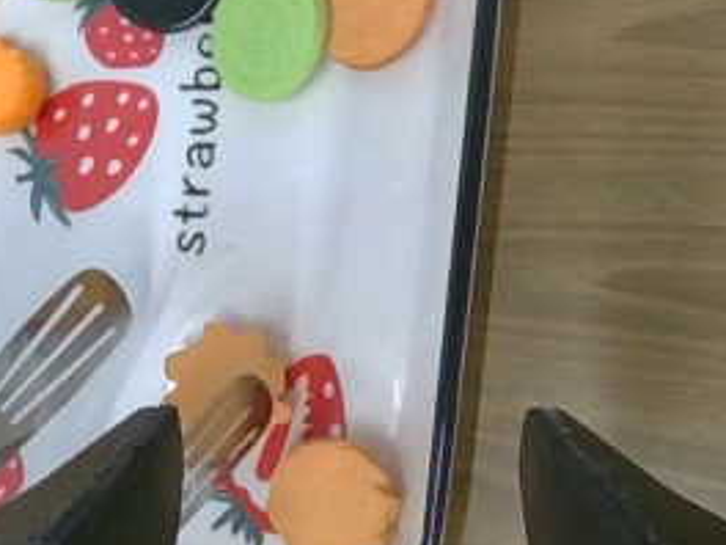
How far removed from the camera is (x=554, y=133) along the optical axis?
0.32m

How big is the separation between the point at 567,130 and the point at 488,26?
3.9 centimetres

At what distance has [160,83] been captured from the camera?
0.37 meters

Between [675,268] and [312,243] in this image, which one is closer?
[675,268]

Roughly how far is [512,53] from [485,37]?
0.01 metres

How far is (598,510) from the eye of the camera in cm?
11.1

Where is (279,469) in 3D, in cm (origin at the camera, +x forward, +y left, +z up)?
(34.2, 2.7, -6.3)

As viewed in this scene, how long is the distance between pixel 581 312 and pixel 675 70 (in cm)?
7.4

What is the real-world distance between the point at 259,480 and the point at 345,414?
3.7 centimetres

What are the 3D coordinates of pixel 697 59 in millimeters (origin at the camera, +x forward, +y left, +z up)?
(308, -94, 60)

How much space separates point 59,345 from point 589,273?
0.616ft

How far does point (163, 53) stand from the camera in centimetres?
37.3

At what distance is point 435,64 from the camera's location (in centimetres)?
33.1

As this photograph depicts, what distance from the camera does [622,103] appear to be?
0.32m

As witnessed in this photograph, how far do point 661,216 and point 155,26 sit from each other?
0.18 meters

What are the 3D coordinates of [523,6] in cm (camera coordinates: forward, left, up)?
(32.8, -4.8, 8.0)

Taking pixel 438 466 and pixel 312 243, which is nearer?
pixel 438 466

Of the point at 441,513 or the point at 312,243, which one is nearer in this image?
the point at 441,513

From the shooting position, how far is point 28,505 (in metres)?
0.11

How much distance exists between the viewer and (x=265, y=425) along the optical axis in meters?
0.34

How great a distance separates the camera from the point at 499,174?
1.069ft
